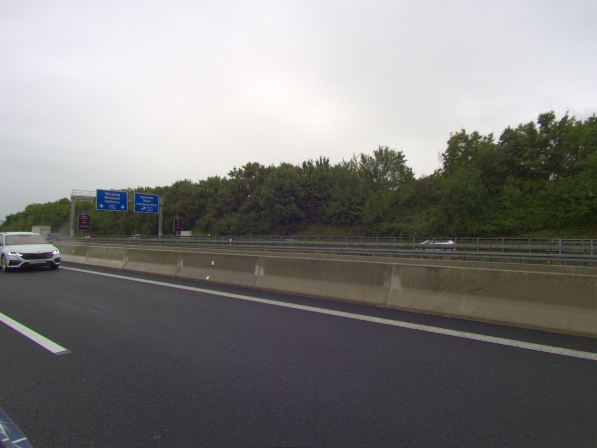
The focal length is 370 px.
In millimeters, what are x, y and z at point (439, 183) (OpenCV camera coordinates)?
(16863, -4743, 45261)

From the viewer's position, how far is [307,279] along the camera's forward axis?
27.3 ft

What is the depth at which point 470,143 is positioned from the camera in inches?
1794

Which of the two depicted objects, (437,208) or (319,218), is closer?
(437,208)

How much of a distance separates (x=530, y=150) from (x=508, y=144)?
2.80m

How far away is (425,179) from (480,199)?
38.8 feet

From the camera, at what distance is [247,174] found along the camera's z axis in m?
68.1

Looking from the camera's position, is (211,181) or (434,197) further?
(211,181)

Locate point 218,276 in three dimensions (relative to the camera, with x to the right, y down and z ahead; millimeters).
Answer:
(-2187, 1410, 10130)

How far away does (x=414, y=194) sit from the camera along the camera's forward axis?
48.2 m

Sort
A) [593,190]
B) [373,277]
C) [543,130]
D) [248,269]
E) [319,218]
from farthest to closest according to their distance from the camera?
[319,218]
[543,130]
[593,190]
[248,269]
[373,277]

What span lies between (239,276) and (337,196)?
43.2 metres

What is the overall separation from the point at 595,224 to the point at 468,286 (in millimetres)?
38780

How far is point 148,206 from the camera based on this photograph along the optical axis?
70349mm

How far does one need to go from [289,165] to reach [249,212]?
1077 cm

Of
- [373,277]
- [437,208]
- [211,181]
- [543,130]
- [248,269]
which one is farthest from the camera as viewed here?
[211,181]

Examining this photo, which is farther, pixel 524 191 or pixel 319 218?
pixel 319 218

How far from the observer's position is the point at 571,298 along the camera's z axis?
543 centimetres

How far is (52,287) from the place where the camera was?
9.84 meters

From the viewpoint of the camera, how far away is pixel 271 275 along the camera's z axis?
29.2 ft

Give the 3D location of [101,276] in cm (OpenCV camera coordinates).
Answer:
(-663, 170, 1228)

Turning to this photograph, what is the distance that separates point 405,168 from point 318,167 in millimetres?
13699

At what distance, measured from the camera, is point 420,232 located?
43.5 metres
